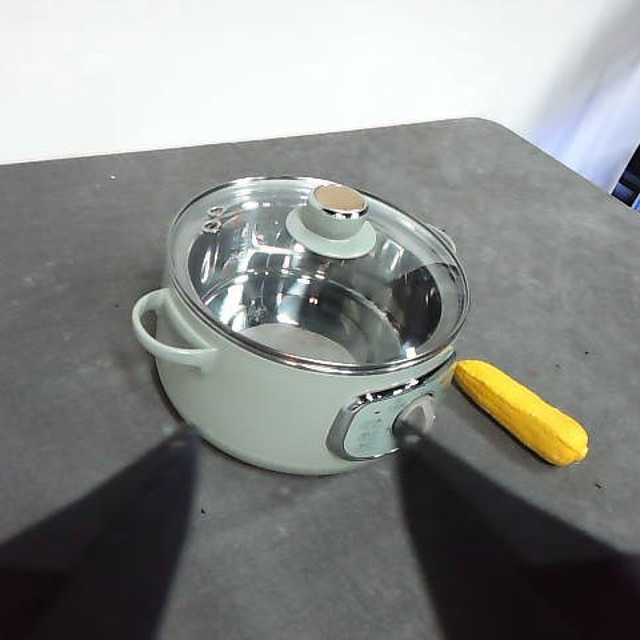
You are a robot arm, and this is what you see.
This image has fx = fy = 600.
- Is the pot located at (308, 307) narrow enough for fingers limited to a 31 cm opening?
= yes
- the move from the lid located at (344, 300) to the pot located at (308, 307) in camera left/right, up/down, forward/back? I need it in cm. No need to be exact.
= left by 3, then down by 1, then forward by 1
